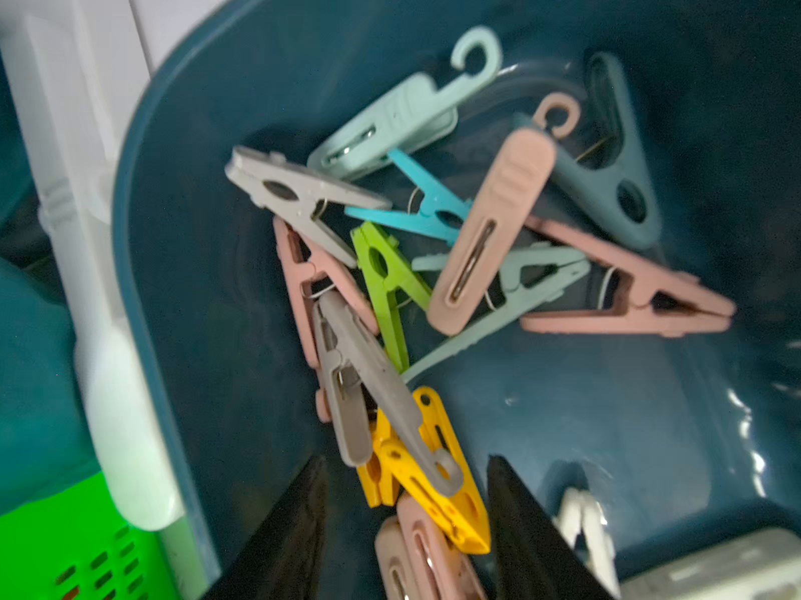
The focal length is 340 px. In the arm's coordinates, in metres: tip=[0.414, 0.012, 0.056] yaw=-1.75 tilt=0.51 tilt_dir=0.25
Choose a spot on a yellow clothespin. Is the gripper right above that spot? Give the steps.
Yellow clothespin: pixel (471, 522)
Going straight down, the gripper lands at: (414, 464)
Error right in the image ~ 0.016 m
Error up in the image ~ -0.023 m
Image right, in the arm's axes = (cos(yaw), sin(yaw)) = (cos(-1.75), sin(-1.75)) = (-0.178, -0.984)
Image up, in the arm's axes = (-sin(yaw), cos(yaw)) = (0.984, -0.178)
Move = error right * image right + error up * image up = 0.016 * (-0.178, -0.984) + (-0.023) * (0.984, -0.178) = (-0.025, -0.012) m
Goal = tip + move = (0.414, 0.012) + (-0.025, -0.012) = (0.389, 0.000) m
Length of the move = sqrt((-0.025)**2 + (-0.012)**2) = 0.028 m
Lined up (within 0.02 m)? 0.028 >= 0.02, so no
